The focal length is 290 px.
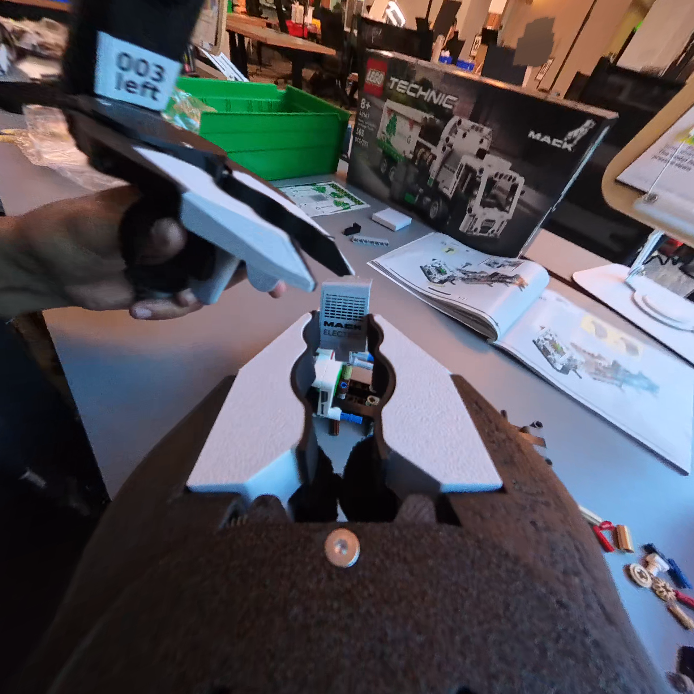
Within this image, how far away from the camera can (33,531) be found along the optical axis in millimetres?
133

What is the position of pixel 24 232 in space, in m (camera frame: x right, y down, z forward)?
(-0.184, -0.065, 0.166)

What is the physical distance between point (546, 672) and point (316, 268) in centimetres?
36.9

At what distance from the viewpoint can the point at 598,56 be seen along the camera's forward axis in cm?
454.3

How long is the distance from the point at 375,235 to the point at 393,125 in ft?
0.61

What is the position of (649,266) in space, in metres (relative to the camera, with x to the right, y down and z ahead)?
(2.511, -0.664, 2.415)

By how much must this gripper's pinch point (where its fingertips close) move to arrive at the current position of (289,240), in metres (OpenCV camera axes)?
(-0.025, -0.032, -0.022)

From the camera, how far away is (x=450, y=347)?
31.5 centimetres

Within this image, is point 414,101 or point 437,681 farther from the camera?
point 414,101

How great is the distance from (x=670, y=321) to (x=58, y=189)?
0.87 meters

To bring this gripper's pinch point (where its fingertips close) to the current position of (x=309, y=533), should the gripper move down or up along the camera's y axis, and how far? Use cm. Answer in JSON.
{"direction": "down", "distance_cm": 4.8}

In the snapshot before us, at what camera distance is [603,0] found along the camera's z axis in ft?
14.07

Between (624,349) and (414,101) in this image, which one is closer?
(624,349)

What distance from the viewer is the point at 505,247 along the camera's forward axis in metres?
0.44

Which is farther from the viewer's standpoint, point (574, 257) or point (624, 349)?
point (574, 257)

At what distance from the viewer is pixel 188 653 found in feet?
0.13

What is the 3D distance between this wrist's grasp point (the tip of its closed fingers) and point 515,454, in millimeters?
101

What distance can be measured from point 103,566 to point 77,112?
0.623 ft

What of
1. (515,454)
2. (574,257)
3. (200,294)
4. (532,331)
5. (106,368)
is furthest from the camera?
(574,257)

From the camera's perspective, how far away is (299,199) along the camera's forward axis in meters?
0.49

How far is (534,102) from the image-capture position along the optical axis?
34.7 cm

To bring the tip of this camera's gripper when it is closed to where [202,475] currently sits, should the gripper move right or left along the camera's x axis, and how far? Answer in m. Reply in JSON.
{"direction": "left", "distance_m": 0.032}

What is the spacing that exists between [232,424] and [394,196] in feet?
1.80

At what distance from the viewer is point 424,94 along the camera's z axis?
420mm

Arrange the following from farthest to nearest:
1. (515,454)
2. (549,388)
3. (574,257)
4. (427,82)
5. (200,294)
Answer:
(574,257) → (427,82) → (549,388) → (200,294) → (515,454)

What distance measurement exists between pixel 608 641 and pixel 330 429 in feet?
0.63

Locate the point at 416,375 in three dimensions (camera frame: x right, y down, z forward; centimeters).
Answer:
(2.2, 0.9, 9.4)
